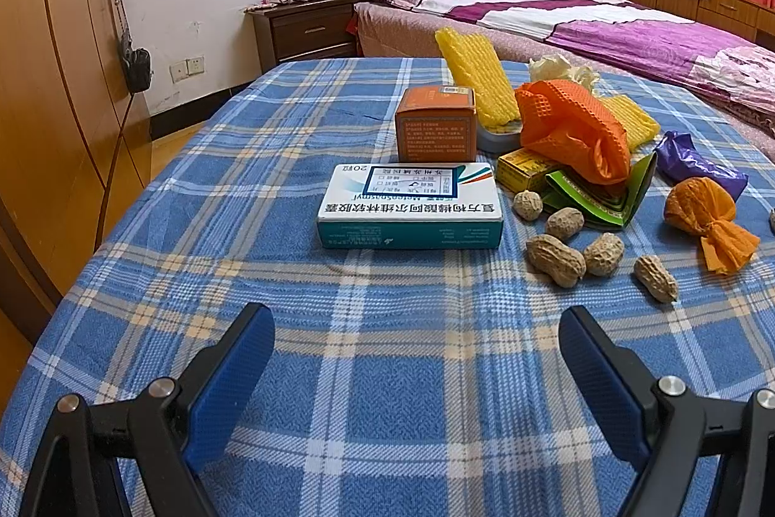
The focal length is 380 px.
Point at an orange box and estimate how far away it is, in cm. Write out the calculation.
Location: (435, 118)
Endpoints: (396, 124), (476, 123)
Apparent size = sqrt((476 - 396)^2 + (124 - 123)^2) = 80 px
True size ≈ 4.4 cm
Distance = focal length * true size / apparent size = 380 * 4.4 / 80 = 20.9 cm
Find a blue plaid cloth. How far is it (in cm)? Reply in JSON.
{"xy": [417, 431], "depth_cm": 11.5}
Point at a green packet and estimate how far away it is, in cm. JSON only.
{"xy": [610, 207], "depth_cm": 20.6}
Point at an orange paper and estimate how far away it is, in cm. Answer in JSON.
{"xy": [569, 126], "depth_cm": 21.4}
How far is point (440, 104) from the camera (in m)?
0.203
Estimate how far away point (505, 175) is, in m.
0.228
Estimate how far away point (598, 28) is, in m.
0.922
